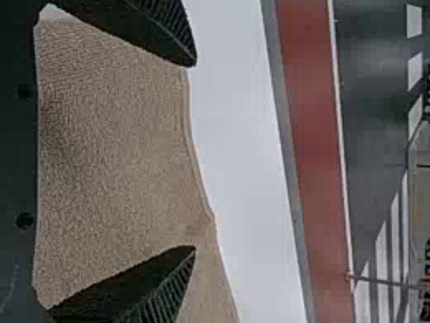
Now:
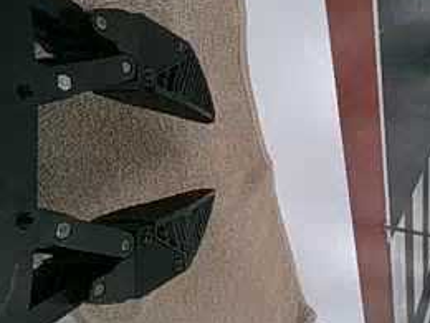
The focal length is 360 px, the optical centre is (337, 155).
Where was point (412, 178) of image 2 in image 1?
[375, 224]
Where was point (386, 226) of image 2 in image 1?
[349, 275]
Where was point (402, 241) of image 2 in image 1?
[366, 290]
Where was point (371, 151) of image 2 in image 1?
[333, 199]
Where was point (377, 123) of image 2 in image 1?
[339, 171]
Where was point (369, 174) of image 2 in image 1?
[331, 222]
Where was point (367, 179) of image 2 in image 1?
[330, 227]
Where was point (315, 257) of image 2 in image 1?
[259, 307]
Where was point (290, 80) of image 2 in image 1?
[234, 138]
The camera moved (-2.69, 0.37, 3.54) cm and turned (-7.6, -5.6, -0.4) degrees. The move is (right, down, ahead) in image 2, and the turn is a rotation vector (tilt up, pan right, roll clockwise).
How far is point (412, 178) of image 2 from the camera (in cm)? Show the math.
In image 1: (375, 224)
Lens distortion: small
Corrected for the turn = (375, 224) rotated by (7.6, 5.6, 0.4) degrees = (410, 176)
Parallax in x = 410 - 412 = -2 px, too small to triangulate
Depth by eye: about 452.4 cm
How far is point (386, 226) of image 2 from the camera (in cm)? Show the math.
In image 1: (349, 275)
Lens distortion: small
Corrected for the turn = (349, 275) rotated by (7.6, 5.6, 0.4) degrees = (383, 225)
Parallax in x = 383 - 386 = -3 px, too small to triangulate
Depth by eye: about 356.0 cm
